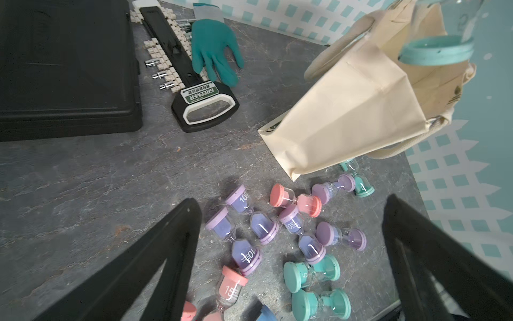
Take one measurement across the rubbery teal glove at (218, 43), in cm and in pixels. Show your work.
Real size ≈ 10.0 cm
Edge pixels: (191, 43), (238, 43)
Apparent size = 238 - 191 = 47 px
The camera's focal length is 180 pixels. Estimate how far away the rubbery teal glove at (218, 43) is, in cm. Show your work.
Depth = focal length · real size / apparent size = 180 · 10.0 / 47 = 38.3 cm
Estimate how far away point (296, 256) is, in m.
0.359
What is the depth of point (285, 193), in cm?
33.9
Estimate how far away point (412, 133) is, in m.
0.190
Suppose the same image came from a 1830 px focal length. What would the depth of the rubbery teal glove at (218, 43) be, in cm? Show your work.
Depth = focal length · real size / apparent size = 1830 · 10.0 / 47 = 389.4 cm
